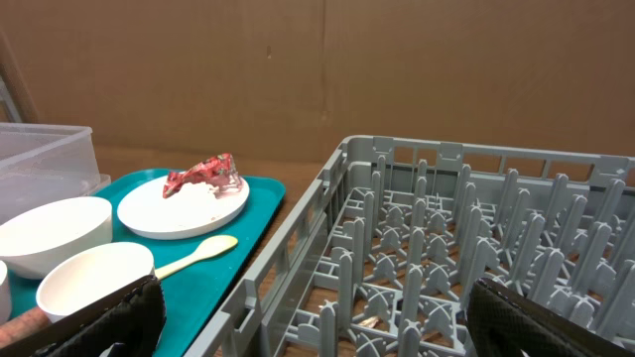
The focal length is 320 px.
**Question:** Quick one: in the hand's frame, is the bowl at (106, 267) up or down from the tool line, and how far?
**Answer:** down 0.106 m

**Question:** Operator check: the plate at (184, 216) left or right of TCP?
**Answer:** left

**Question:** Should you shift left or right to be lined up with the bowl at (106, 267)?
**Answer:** left

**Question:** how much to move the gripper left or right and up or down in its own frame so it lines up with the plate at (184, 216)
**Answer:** left 0.189 m, down 0.172 m

